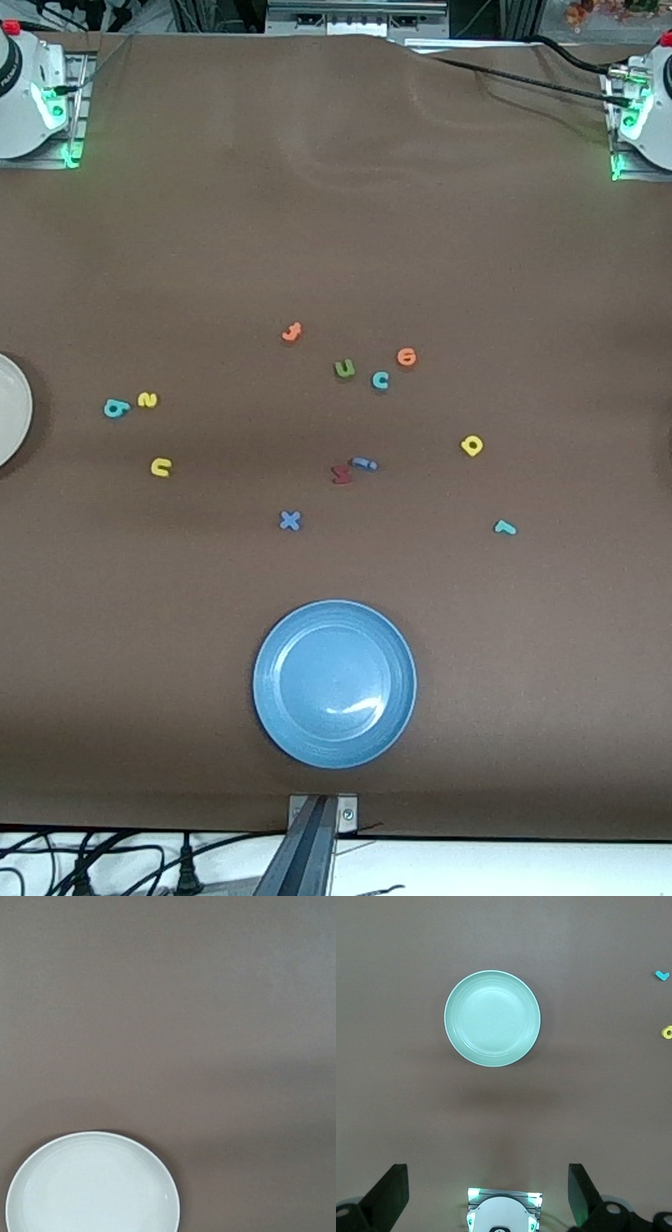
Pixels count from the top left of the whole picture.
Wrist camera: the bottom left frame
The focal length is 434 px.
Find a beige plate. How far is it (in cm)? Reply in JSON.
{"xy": [93, 1210], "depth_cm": 51.4}
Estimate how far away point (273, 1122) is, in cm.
50.1
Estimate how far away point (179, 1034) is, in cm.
47.3
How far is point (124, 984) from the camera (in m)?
0.457
